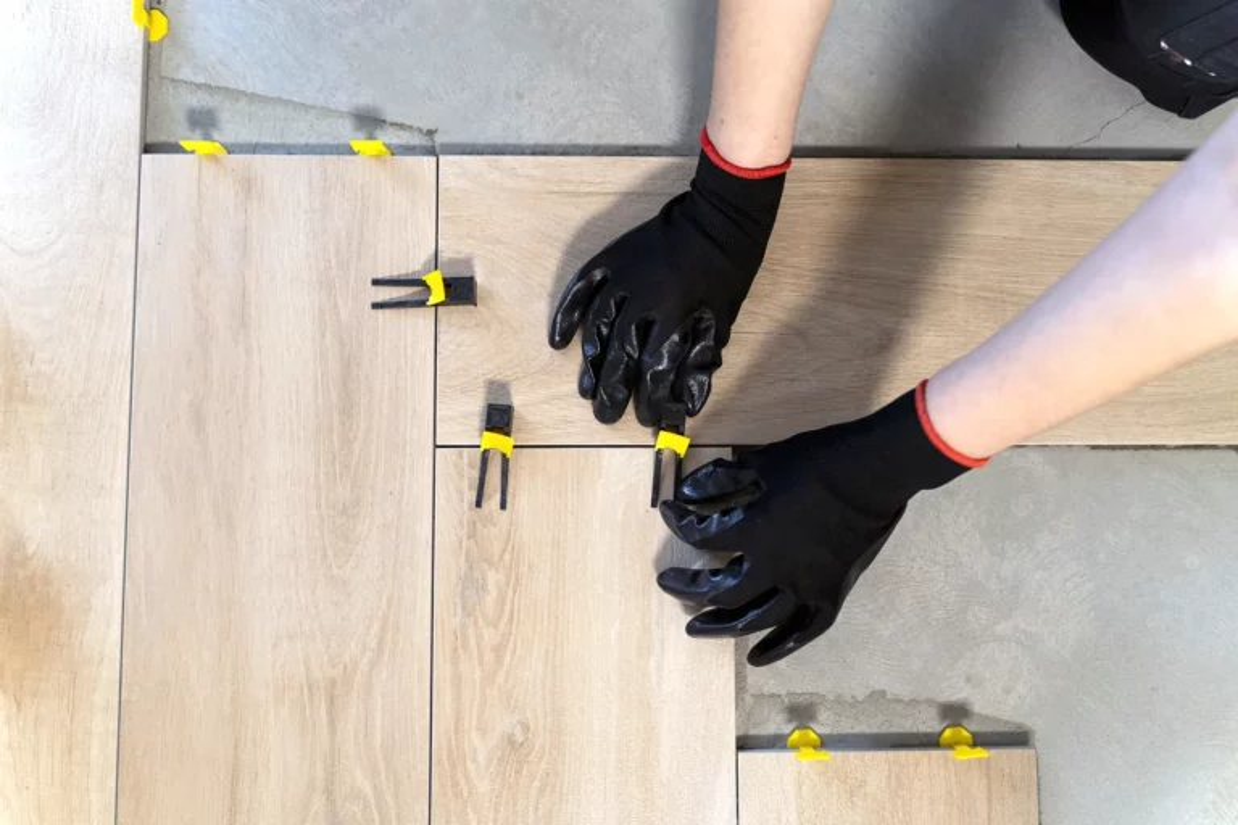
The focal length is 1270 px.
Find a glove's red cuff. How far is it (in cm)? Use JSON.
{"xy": [740, 169], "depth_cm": 81.4}
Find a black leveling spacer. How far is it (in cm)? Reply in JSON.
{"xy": [431, 284], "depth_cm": 85.4}
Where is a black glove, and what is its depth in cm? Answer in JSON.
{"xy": [800, 522], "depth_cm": 80.8}
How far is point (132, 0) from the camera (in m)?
0.897
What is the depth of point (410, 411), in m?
0.867
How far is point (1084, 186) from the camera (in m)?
0.886
